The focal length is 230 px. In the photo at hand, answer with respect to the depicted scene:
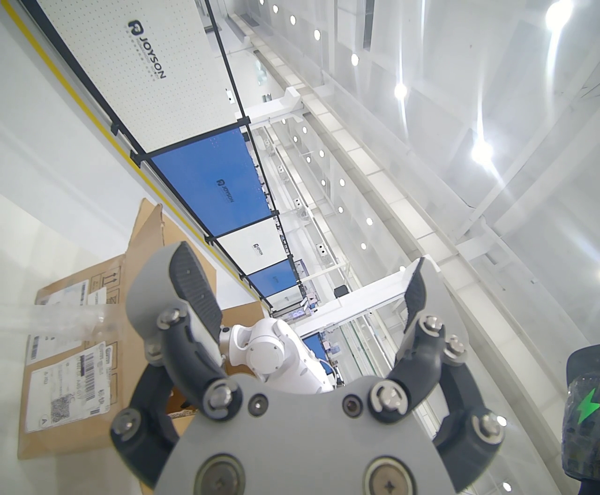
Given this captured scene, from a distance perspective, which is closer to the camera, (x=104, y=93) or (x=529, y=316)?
(x=104, y=93)

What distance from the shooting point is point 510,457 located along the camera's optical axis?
6840 millimetres

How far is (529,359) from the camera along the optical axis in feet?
21.58

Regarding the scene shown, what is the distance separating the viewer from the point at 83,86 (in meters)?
1.59

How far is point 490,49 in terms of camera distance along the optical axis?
5.40 meters

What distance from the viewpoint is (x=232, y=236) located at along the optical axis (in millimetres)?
3513

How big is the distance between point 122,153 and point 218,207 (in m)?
1.22

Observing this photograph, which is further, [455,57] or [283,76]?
[283,76]

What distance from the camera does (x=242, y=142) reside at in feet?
7.93

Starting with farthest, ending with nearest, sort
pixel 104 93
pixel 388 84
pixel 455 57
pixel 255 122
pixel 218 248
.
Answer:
pixel 255 122
pixel 388 84
pixel 455 57
pixel 218 248
pixel 104 93

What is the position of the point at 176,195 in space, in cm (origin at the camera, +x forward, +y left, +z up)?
(260.3, 153.7, 61.9)

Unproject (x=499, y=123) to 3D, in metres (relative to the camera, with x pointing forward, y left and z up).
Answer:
(6.121, -5.625, 3.617)

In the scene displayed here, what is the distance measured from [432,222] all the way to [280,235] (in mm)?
7408

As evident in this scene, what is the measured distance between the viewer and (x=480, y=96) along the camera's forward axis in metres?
6.24

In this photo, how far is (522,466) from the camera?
21.324ft

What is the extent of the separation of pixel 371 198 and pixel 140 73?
381.07 inches

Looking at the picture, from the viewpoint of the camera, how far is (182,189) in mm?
2583

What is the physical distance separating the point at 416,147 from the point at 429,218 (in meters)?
2.92

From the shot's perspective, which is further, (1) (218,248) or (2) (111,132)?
(1) (218,248)

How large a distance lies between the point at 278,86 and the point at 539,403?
17.20 m

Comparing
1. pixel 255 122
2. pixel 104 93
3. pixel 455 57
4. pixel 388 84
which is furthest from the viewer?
pixel 255 122

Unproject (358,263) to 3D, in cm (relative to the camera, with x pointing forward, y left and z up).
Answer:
(1078.4, -253.9, -77.7)

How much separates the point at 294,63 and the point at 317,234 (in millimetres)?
9546
